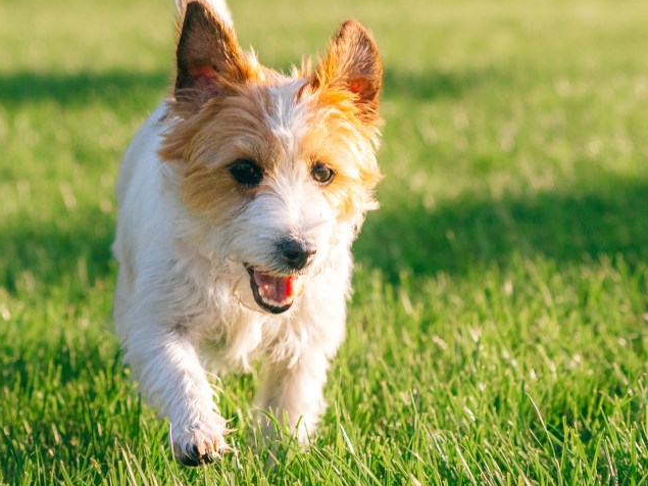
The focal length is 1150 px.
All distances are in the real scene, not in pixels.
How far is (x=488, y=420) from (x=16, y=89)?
6.49m

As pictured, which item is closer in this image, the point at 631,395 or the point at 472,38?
the point at 631,395

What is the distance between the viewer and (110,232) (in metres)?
5.20

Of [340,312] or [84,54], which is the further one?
[84,54]

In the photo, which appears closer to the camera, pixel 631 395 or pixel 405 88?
pixel 631 395

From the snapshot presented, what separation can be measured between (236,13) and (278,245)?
12072 mm

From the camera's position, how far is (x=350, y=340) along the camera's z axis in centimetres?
369

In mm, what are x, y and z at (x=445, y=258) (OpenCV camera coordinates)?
(500, 65, 4728)

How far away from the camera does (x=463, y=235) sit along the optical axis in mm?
5026

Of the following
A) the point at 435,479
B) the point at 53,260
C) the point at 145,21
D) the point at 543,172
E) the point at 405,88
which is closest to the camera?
the point at 435,479

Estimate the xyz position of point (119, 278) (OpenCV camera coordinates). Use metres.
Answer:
(-0.65, 0.11, 3.71)

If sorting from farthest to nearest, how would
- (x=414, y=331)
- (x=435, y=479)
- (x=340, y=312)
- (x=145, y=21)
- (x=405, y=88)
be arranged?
(x=145, y=21)
(x=405, y=88)
(x=414, y=331)
(x=340, y=312)
(x=435, y=479)

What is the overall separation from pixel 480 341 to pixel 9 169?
3.68 meters

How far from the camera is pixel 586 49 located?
1107 cm

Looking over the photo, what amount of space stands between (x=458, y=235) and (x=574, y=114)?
2908 mm

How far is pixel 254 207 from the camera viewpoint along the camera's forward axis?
2824 millimetres

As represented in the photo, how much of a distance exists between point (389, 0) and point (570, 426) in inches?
530

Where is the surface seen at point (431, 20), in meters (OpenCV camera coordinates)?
(1.26, -2.62, 13.47)

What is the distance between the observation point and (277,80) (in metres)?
3.22

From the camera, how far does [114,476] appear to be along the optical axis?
2.68 metres

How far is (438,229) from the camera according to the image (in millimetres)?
5193

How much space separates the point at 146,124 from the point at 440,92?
5.18 metres

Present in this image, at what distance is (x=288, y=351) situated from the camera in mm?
3129
